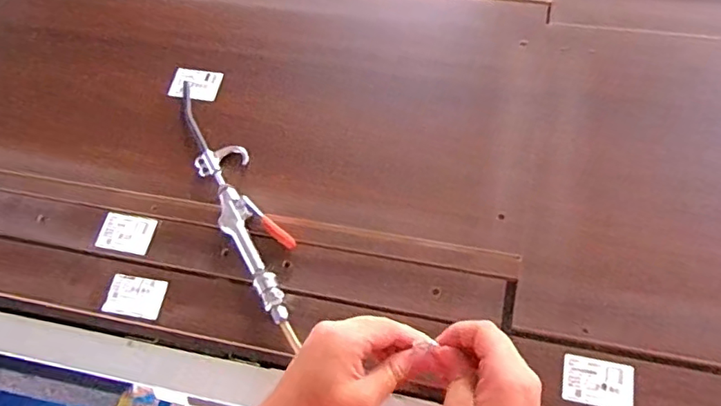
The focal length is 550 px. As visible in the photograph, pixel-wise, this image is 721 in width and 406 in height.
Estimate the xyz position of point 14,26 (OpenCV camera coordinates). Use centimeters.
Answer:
(-48.1, -24.6, 77.6)

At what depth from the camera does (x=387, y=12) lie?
0.68 meters

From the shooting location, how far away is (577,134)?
594 millimetres

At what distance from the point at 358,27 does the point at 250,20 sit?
14.4 centimetres

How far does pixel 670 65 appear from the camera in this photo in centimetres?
62.1

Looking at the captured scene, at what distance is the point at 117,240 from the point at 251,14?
0.33m

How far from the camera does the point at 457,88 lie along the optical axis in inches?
26.89

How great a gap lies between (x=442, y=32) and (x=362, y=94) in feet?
0.41

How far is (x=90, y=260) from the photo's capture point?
23.46 inches

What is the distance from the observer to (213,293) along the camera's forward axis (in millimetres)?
572

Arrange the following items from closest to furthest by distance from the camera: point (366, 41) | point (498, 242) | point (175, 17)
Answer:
point (498, 242) → point (366, 41) → point (175, 17)

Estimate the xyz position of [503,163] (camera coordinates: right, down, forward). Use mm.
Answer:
(154, -42, 595)

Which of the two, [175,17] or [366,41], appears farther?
[175,17]

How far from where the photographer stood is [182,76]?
0.69 metres

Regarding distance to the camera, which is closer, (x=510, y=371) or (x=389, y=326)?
(x=510, y=371)

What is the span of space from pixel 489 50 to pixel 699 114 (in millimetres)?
239

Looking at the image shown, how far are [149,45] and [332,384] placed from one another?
57.7cm

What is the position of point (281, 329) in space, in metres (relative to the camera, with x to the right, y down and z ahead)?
(-0.077, 0.122, 0.539)

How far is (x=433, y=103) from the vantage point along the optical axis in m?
0.69

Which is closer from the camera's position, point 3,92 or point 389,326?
point 389,326

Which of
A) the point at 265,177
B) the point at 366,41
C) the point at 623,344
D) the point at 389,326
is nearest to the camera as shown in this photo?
the point at 389,326

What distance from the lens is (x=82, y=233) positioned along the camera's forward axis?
0.61 meters

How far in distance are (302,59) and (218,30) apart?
128 millimetres
